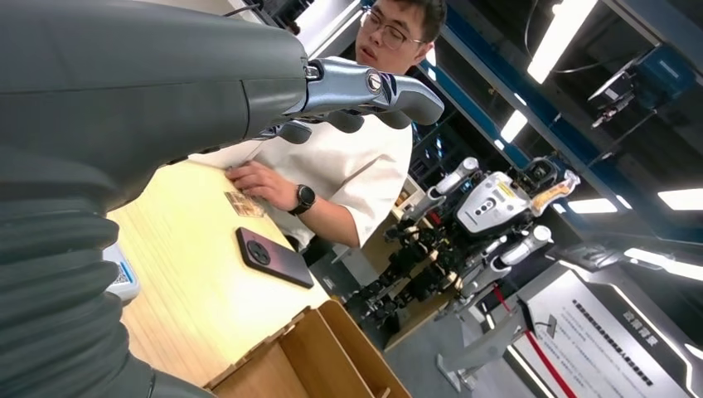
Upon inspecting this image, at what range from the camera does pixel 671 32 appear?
201.2 cm

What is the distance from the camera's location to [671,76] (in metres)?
1.821

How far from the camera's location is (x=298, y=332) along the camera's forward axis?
33.5 centimetres

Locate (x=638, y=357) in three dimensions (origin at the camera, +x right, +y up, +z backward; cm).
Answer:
(498.3, -268.9, -615.9)

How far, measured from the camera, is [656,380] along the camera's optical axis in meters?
6.066

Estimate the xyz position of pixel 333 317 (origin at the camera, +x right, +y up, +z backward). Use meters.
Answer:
(-0.016, -0.110, -0.342)

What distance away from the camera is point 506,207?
2019 mm

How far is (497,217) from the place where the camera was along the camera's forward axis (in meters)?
2.021

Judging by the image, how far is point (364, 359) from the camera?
0.333m

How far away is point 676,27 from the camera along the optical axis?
2.008m

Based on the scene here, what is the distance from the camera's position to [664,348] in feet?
20.039
